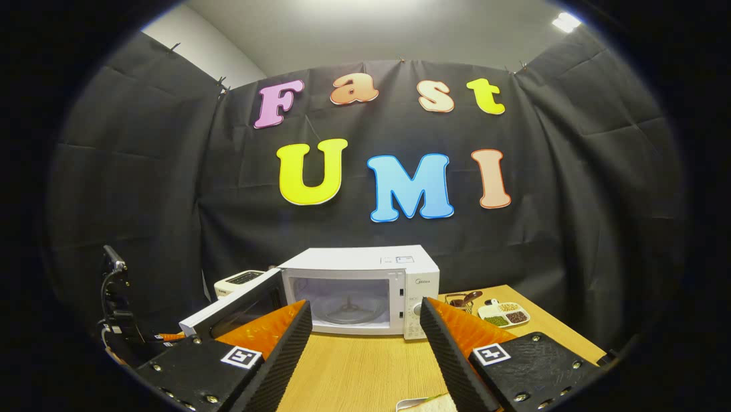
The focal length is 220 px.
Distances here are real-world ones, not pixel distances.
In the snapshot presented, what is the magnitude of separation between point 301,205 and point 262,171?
27.9 cm

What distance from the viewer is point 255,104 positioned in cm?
96.3

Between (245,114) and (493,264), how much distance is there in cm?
151.9

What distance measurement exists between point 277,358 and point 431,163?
0.906 m

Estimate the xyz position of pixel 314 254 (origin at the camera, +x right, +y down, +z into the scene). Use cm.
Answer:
(-17.4, 18.3, 68.9)

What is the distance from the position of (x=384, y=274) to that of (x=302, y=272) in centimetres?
20.9

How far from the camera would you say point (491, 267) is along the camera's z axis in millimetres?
787

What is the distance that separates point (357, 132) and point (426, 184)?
1.300ft

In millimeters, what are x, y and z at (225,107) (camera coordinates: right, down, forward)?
(-844, -687, 968)

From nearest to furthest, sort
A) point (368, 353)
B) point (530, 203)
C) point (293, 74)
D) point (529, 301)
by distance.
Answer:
point (368, 353)
point (529, 301)
point (530, 203)
point (293, 74)

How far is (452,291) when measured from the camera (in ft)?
2.611

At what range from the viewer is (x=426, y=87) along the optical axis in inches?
35.79

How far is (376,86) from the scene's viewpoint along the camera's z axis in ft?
3.022

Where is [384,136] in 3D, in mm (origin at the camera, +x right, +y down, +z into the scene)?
(82, -346, 892)

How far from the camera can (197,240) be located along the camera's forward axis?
0.880 metres

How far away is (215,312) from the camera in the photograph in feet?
0.752

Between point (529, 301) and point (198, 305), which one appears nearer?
point (529, 301)

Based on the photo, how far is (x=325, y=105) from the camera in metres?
0.926

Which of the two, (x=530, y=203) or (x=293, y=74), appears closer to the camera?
(x=530, y=203)

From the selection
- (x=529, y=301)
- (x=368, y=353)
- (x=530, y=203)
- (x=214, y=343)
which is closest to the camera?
(x=214, y=343)

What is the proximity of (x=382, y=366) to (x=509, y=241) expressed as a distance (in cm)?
77.9

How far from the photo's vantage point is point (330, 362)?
1.254 feet
